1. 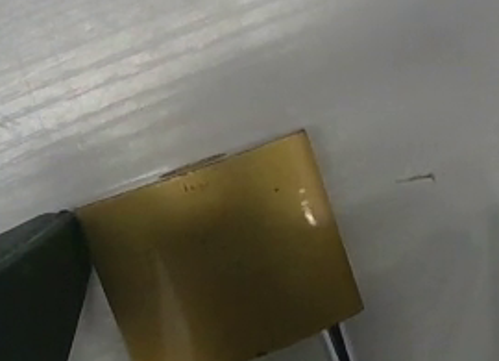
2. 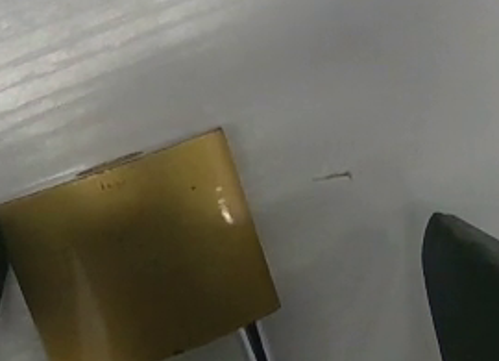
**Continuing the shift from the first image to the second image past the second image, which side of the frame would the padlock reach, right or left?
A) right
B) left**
B

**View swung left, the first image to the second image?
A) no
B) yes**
A

